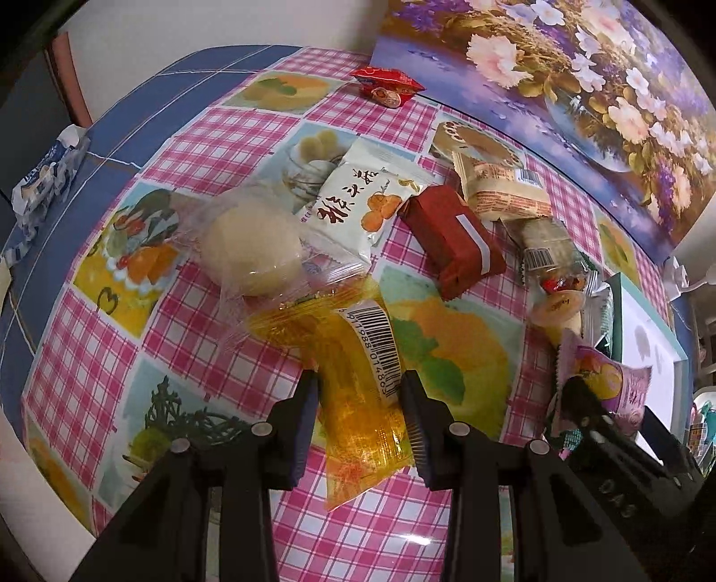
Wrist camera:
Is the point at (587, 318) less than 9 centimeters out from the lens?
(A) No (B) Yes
A
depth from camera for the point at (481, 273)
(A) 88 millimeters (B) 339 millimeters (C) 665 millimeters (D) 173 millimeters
D
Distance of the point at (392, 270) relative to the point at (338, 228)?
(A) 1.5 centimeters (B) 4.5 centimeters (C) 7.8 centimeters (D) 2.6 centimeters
B
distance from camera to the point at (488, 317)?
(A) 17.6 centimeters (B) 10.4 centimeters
A
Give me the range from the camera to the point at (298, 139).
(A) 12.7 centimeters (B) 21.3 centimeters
B
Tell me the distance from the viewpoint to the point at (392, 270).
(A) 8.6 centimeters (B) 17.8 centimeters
B
